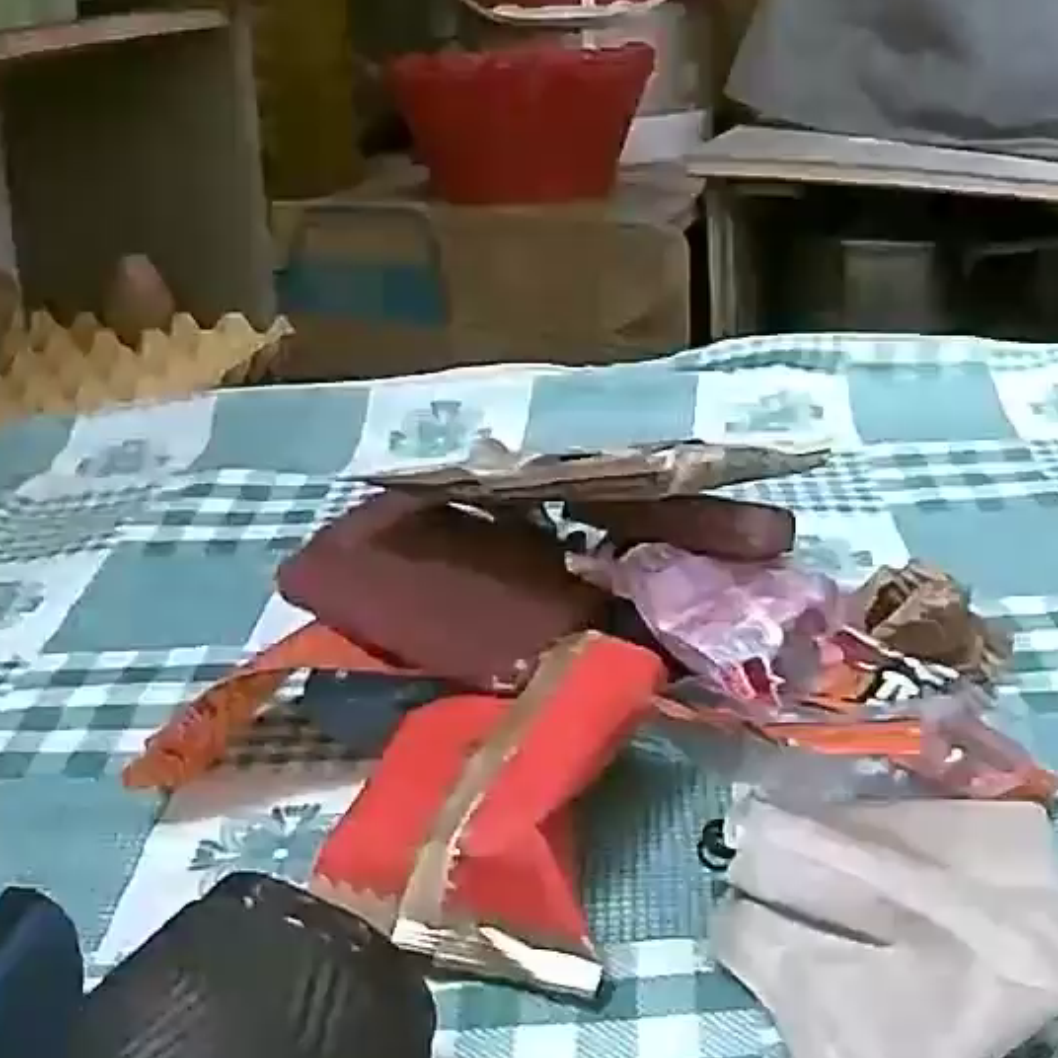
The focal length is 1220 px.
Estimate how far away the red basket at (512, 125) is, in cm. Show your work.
Physical span: about 18.2 cm
Edges: (410, 130), (631, 117)
Span in pixels = sqrt((631 - 410)^2 + (130 - 117)^2) = 221 px
Depth = focal length * physical span / span in pixels = 1220 * 18.2 / 221 = 100.5 cm
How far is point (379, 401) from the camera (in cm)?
59.0
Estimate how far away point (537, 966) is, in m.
0.259
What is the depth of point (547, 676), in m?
0.305
